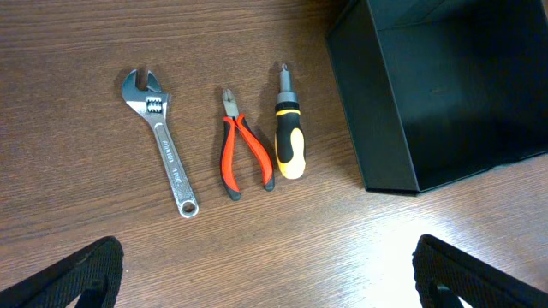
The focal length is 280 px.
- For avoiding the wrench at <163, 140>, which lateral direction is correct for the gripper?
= right
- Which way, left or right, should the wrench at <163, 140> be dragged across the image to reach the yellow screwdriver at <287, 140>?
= right
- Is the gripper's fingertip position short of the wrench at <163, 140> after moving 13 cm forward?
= yes
